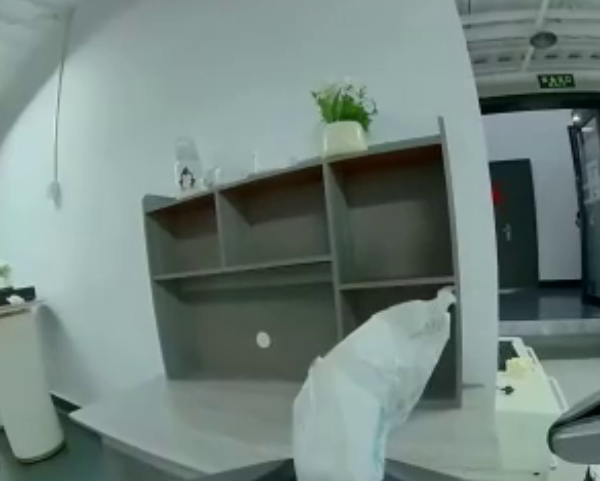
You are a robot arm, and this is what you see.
From where the picture was taken, the spot at pixel (107, 282) is about 1.3 meters away.
From where the picture was taken, the spot at pixel (120, 327) is about 1.3 meters away.
From where the picture was taken, the spot at pixel (81, 264) is about 1.4 meters away.
From where the picture was taken, the spot at pixel (192, 397) is about 0.8 meters away.
From where the picture was taken, the spot at pixel (580, 103) is about 2.4 meters away.
From where the picture was taken, the spot at pixel (200, 210) is about 1.0 meters away.
The spot at pixel (506, 276) lies at roughly 3.3 meters from the camera.
The estimated distance from the spot at pixel (200, 210) to the spot at pixel (81, 264) is 0.9 meters.
